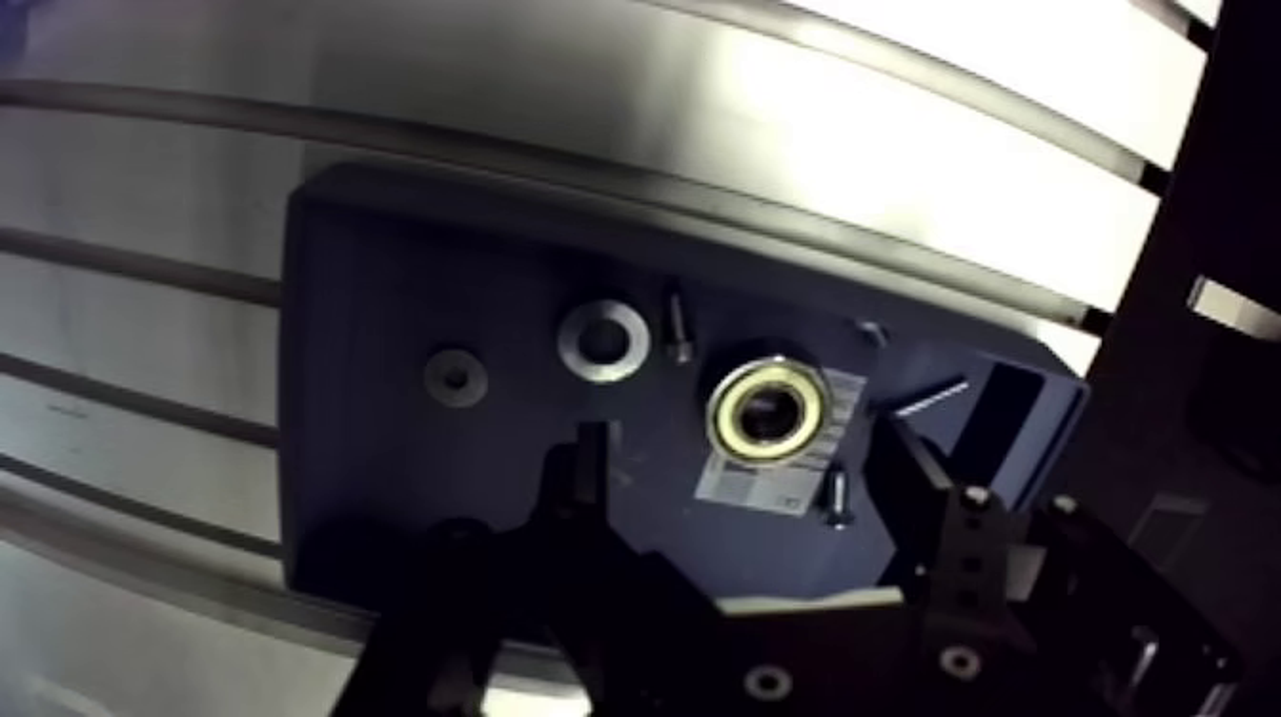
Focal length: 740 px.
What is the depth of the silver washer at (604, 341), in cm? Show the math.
True span ≈ 2.3 cm
Endpoints: (557, 341), (649, 341)
Span in pixels = 649 - 557 = 92 px
Distance from the camera = focal length · true span / span in pixels = 740 · 2.3 / 92 = 18.5 cm
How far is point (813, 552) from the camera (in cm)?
22.6
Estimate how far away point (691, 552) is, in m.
0.225
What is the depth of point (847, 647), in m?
0.095
